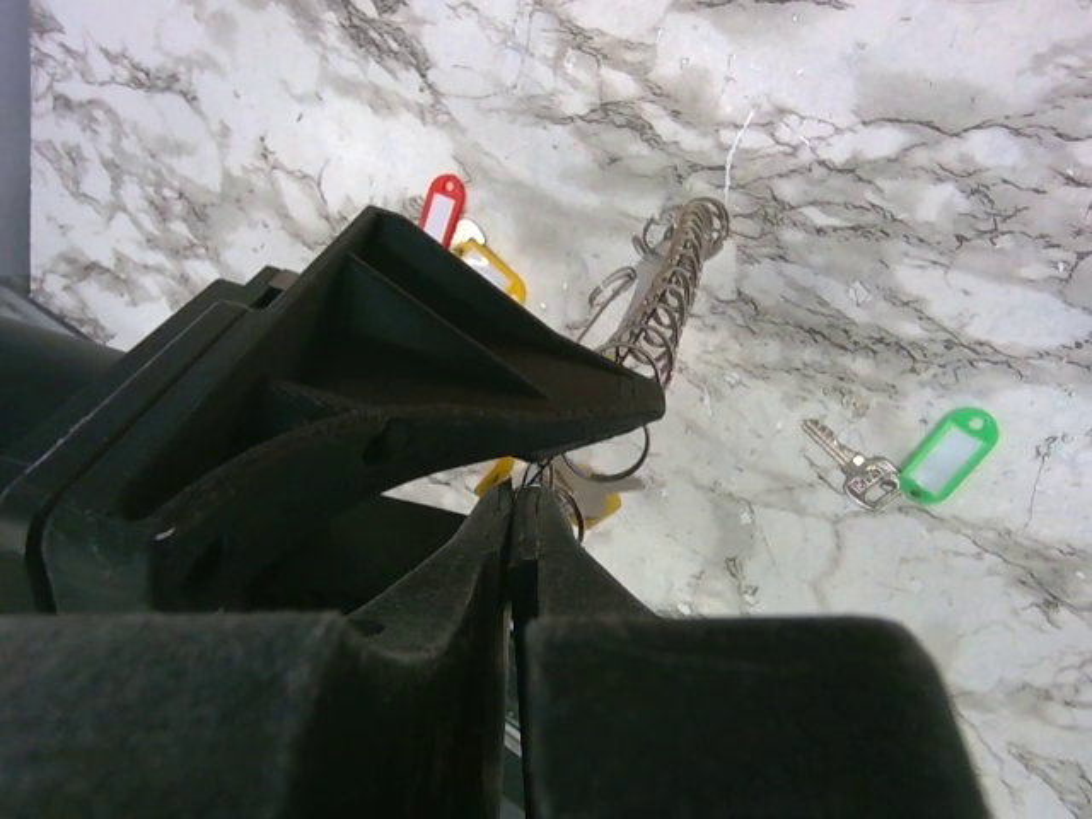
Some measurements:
the green-tagged key at column 964, row 435 measured width (mm) = 23
more remote of the red-tagged key at column 446, row 197 and the green-tagged key at column 964, row 435 = red-tagged key
longest side of the green-tagged key at column 964, row 435 (mm) = 48
